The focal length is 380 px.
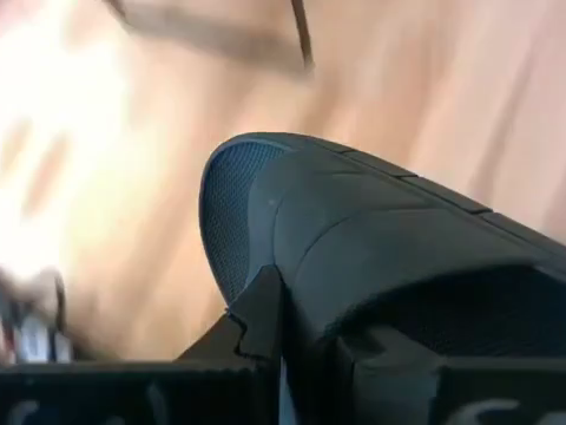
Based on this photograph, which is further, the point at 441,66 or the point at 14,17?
the point at 14,17

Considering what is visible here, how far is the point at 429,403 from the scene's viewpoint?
39mm

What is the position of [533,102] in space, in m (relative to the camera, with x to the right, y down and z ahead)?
(0.164, -0.072, 0.264)

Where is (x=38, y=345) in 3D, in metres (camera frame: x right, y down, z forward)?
(-0.202, 0.110, 0.296)

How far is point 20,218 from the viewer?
329mm

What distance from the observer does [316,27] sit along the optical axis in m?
0.302

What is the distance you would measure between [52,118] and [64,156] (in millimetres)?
40

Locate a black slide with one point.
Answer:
(379, 223)

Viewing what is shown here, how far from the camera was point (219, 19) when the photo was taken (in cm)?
31.8

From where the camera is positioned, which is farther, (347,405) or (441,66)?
(441,66)

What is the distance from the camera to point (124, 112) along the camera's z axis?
1.057 ft

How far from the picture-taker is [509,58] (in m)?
0.271

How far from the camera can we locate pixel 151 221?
30.6 cm

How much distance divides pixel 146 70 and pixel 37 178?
141mm

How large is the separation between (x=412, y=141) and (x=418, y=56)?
0.063 metres

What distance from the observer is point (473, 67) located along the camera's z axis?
27.5cm

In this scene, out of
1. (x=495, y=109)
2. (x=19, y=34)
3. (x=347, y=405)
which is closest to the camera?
(x=347, y=405)

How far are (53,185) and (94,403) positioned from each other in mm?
351
